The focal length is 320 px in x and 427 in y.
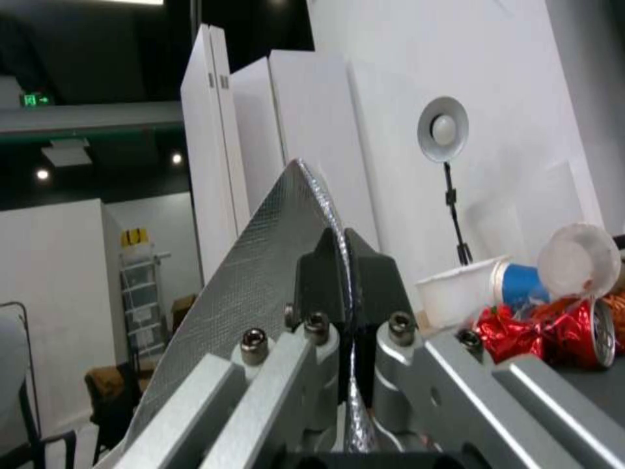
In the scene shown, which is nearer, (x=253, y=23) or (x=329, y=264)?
(x=329, y=264)

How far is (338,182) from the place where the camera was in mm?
1537

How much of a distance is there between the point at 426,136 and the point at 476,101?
0.32 metres

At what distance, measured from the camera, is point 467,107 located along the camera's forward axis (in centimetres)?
105.0

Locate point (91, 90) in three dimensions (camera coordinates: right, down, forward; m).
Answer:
(-2.959, -1.481, 4.223)

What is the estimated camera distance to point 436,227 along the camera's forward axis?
4.061 ft

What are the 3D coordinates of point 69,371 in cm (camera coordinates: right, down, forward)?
(-230.5, 96.6, 300.5)

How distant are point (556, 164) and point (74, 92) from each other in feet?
17.18

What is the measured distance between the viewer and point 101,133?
13.495 ft

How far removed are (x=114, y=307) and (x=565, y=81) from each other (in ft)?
12.75

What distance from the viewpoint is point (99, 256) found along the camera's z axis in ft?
10.77

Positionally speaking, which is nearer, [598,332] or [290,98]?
[598,332]

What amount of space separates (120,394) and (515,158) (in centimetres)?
259.0

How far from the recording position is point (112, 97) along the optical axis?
4.45 metres

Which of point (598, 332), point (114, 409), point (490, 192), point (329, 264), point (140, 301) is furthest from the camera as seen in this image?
point (140, 301)

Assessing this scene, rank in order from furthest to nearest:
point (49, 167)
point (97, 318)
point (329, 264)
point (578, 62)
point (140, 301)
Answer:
point (49, 167) → point (140, 301) → point (97, 318) → point (578, 62) → point (329, 264)

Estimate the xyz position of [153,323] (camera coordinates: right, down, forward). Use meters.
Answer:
(-1.901, 0.786, 3.810)

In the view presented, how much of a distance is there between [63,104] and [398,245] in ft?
16.13

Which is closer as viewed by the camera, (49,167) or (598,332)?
(598,332)

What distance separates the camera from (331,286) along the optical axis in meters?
0.11

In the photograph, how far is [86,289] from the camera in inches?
125.17

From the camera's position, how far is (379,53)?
1.43 m

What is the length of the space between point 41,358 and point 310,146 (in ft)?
10.23
